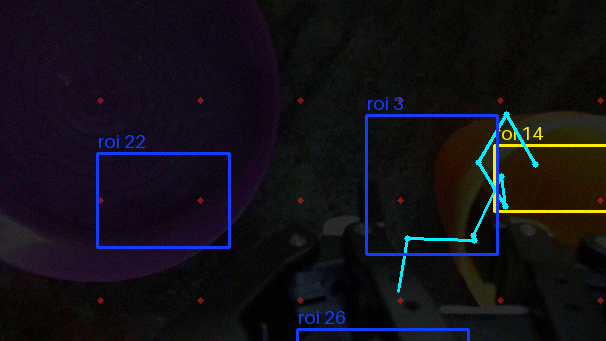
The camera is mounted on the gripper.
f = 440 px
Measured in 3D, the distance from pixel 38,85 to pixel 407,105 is 185mm.
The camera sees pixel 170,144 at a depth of 234mm.
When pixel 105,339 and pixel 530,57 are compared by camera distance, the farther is pixel 105,339.
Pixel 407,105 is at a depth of 228mm.
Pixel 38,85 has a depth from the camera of 229mm.
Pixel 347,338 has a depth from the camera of 260mm.
